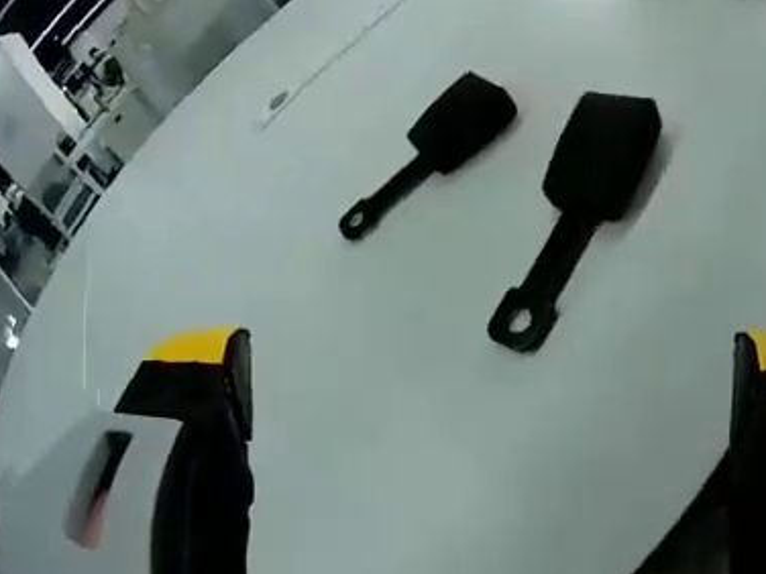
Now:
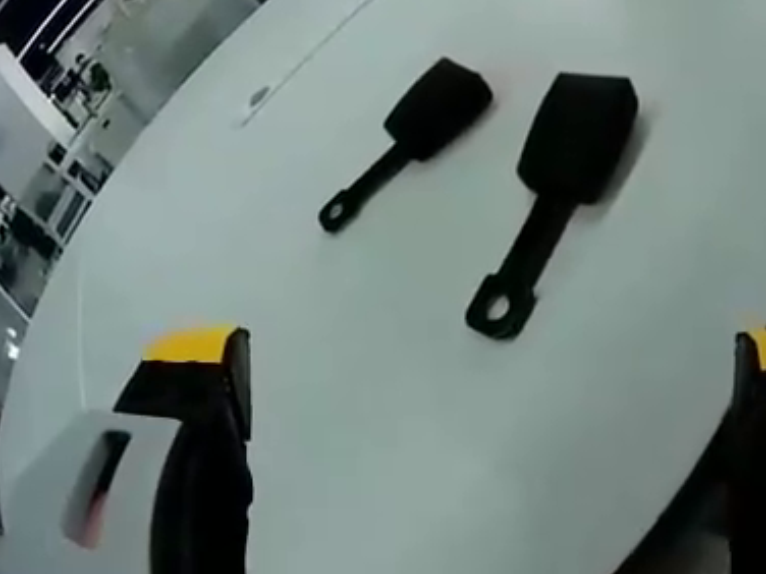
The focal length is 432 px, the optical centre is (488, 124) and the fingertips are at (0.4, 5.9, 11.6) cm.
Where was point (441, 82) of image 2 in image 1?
[465, 96]
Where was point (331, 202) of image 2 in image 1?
[351, 210]
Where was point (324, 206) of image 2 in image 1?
[345, 214]
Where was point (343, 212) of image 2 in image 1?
[363, 221]
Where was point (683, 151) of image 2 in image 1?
[704, 172]
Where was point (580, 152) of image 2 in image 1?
[604, 171]
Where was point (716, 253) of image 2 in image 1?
[734, 271]
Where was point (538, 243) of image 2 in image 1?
[561, 258]
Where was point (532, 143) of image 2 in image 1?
[558, 161]
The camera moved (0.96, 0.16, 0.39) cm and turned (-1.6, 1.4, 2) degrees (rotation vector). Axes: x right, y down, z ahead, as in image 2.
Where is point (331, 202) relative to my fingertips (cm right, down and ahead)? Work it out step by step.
In image 1: (351, 210)
Lens distortion: too large to triangulate
Depth ≈ 30.8 cm
Right of the camera ≈ -12.0 cm
Down from the camera ≈ 5.9 cm
From the fingertips = (right, down, depth) - fingertips = (-12.0, 5.9, 30.8) - (0.4, 5.9, 11.6) = (-12.4, 0.0, 19.2) cm
Between the fingers? no
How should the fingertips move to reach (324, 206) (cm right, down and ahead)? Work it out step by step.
In image 1: (345, 214)
Lens distortion: too large to triangulate
Depth ≈ 31.0 cm
Right of the camera ≈ -12.6 cm
Down from the camera ≈ 6.3 cm
From the fingertips = (right, down, depth) - fingertips = (-12.6, 6.3, 31.0) - (0.4, 5.9, 11.6) = (-13.0, 0.4, 19.4) cm
Between the fingers? no
